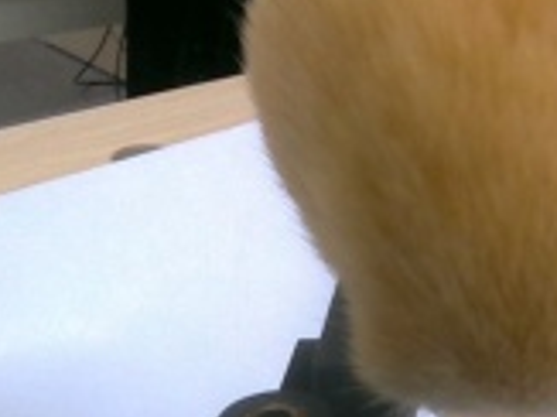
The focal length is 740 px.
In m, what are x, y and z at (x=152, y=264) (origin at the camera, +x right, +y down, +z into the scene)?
(-0.061, 0.029, 0.394)

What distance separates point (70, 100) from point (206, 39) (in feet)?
1.954

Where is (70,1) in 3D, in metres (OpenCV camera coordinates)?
(-0.444, -0.453, 1.788)

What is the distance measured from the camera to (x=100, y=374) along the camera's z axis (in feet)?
1.061

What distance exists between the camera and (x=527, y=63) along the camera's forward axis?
0.159 feet

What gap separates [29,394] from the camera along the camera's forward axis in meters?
0.310

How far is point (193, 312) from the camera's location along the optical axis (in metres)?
0.366

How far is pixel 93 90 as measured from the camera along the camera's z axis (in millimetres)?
2072

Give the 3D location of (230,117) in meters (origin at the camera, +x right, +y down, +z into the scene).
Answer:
(-0.034, -0.070, 0.604)

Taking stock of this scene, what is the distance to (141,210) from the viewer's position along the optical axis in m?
0.436

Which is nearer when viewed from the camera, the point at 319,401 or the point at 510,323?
the point at 510,323

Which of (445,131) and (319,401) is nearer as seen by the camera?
(445,131)

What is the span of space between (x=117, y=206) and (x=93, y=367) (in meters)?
0.128

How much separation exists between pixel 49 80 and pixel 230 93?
151.6 cm

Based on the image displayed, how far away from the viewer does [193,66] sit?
154.9cm

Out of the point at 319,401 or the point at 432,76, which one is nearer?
the point at 432,76

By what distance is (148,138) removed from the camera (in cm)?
55.2

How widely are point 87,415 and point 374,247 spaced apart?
270 mm

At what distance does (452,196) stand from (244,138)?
1.599 feet

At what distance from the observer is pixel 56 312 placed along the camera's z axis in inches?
13.92
